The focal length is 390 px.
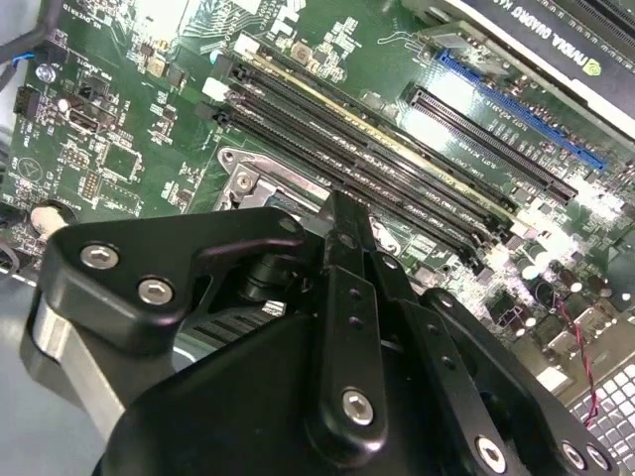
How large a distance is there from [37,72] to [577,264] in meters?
0.280

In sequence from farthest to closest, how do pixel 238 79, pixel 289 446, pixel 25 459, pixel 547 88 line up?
pixel 25 459, pixel 238 79, pixel 547 88, pixel 289 446

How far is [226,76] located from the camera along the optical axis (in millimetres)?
156

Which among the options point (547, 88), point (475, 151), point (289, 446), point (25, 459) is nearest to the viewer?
point (289, 446)

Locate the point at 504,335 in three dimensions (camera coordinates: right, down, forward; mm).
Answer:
(110, 59, 229)

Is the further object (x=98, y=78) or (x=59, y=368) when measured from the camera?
(x=98, y=78)

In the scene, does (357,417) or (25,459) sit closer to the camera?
(357,417)

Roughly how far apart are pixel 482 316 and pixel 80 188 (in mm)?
229

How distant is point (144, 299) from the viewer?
0.069 meters

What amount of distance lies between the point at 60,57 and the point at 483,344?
0.203 m

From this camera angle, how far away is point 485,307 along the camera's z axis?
22.1 centimetres

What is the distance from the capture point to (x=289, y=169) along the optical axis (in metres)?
0.190

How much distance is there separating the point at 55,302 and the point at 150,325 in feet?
0.060

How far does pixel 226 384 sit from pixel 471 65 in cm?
13.6

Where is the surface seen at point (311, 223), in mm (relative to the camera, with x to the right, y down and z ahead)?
(-2, -4, 137)

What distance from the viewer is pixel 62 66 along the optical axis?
175 millimetres

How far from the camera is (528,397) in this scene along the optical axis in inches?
3.58

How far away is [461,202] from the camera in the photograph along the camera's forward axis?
7.55 inches

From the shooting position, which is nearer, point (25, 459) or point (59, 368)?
point (59, 368)

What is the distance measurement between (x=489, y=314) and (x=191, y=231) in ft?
0.622

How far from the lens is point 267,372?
7.2 centimetres

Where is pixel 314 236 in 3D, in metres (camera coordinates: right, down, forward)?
(-0.001, 0.000, 0.125)

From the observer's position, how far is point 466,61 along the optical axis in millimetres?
141
